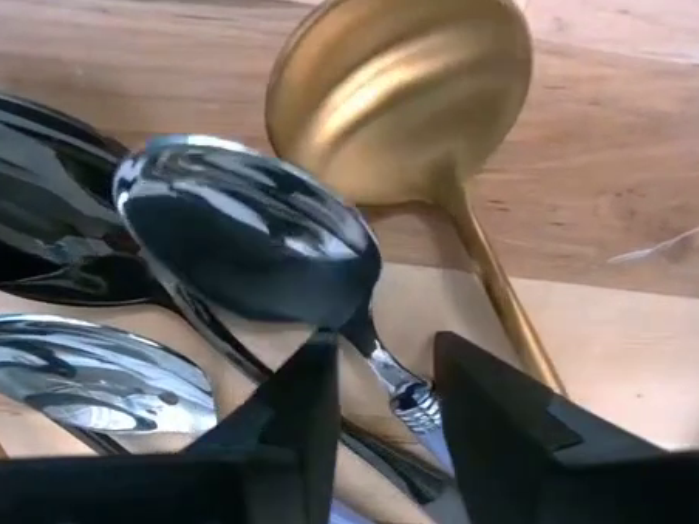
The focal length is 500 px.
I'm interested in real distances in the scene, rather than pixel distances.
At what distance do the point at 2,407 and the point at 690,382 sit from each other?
0.168m

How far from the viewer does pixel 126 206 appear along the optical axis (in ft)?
0.272

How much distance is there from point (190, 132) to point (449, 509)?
0.396 feet

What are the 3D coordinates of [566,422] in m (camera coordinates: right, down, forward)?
(0.029, 0.021, 0.066)

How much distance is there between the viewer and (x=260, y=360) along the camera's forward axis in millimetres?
112

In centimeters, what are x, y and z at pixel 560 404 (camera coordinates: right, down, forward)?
(3.0, 2.0, 7.1)

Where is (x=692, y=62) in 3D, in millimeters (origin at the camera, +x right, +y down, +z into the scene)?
(57, -33, 82)

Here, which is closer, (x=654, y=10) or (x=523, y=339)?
(x=654, y=10)

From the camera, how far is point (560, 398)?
0.242 ft

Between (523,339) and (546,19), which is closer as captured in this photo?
(546,19)

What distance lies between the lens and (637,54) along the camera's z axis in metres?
0.081

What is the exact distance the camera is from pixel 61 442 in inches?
5.05

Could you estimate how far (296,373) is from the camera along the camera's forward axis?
8.0 cm

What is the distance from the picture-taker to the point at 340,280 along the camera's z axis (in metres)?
0.094

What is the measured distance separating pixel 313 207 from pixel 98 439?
8.5 cm

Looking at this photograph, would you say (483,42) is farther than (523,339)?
No

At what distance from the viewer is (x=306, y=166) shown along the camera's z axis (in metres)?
0.087

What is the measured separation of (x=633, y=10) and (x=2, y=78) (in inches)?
4.07

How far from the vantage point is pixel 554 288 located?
0.346 feet

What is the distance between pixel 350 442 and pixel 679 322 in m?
0.082
